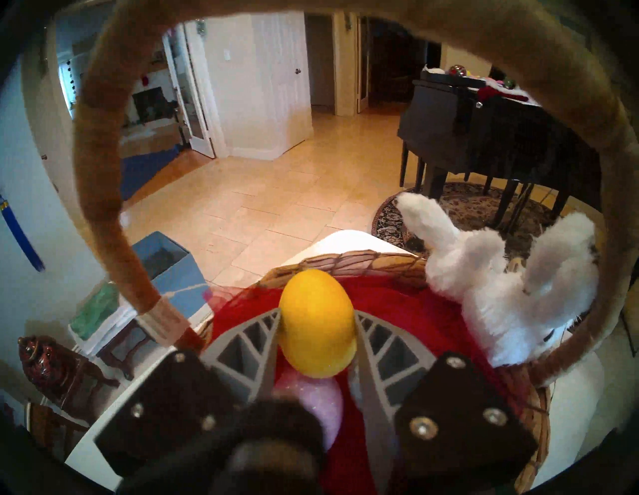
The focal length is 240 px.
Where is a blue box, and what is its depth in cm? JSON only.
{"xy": [171, 269], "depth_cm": 105.2}
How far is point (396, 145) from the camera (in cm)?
304.7
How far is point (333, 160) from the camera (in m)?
2.748
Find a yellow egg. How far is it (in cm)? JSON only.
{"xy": [318, 342], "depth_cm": 11.4}
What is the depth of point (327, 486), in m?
0.102
